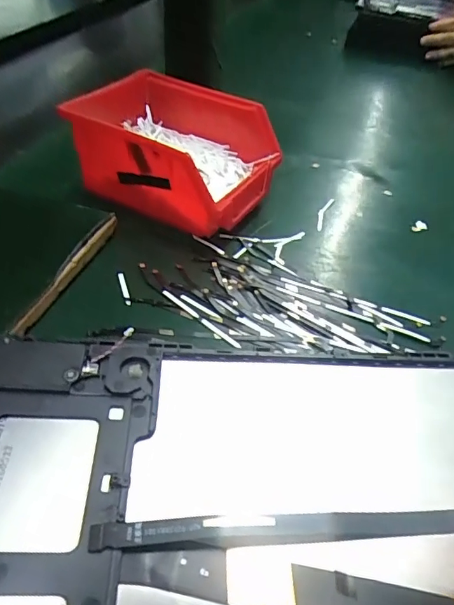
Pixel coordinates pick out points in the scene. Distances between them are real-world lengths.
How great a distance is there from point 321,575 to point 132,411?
7.6 cm

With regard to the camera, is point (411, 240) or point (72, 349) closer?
point (72, 349)

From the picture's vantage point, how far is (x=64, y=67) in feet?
2.530

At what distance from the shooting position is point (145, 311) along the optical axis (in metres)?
0.311

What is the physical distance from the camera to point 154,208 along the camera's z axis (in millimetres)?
373

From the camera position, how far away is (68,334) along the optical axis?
0.293 metres

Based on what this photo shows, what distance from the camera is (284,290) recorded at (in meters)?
0.331

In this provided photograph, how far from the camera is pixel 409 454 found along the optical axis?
0.175m

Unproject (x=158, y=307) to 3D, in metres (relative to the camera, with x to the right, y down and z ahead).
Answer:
(-0.045, 0.004, 0.313)

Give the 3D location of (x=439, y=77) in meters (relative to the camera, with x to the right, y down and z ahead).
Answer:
(0.297, -0.316, 0.676)

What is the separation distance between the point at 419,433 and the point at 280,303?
0.507ft

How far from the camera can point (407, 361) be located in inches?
7.50

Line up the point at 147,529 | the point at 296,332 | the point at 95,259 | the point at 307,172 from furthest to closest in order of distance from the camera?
the point at 307,172 > the point at 95,259 > the point at 296,332 > the point at 147,529

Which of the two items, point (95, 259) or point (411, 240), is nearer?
point (95, 259)

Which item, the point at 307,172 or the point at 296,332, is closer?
the point at 296,332

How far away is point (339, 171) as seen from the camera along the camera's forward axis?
0.460m

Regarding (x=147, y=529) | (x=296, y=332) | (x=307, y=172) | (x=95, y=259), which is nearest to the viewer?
(x=147, y=529)

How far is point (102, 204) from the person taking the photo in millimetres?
397

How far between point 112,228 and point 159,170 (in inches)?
2.17

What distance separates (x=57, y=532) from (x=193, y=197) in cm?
24.7

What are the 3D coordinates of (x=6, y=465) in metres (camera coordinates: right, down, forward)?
(-0.067, 0.050, 0.147)

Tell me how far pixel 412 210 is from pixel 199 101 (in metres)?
0.205

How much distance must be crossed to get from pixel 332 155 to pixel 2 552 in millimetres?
447
